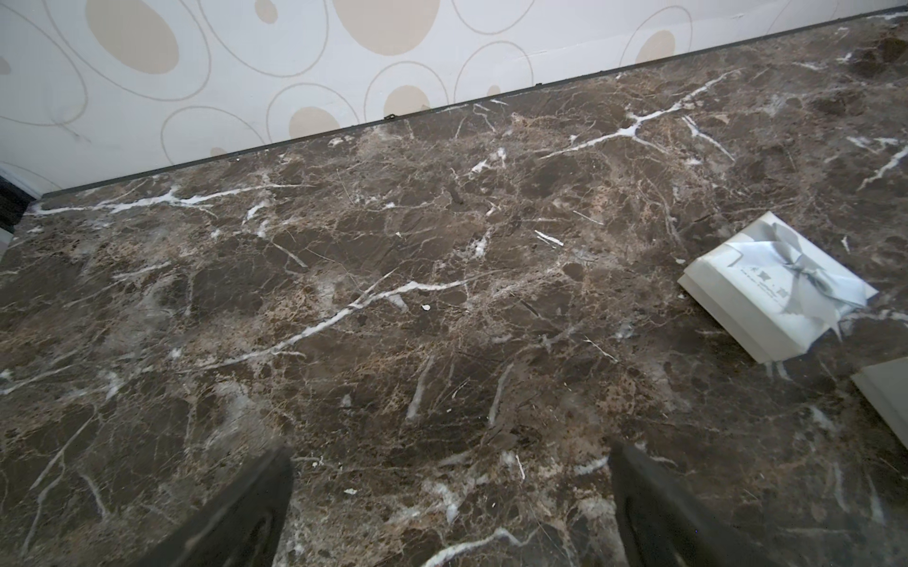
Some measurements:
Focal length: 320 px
1. can u tell if the box @ [777, 292] is left or right of gripper
Right
2. Say the depth of the grey satin bow.
~19.5 cm
3. I need the approach-axis distance from the fingertips to the box @ [777, 292].
~11.2 cm
4. You're trying to reach the grey satin bow. Move left or right?
Right
